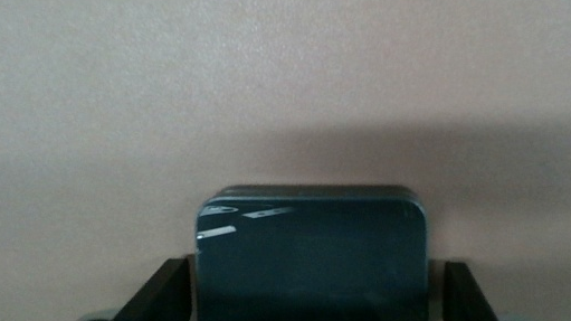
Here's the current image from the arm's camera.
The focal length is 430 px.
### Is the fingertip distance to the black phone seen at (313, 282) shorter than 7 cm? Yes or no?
Yes

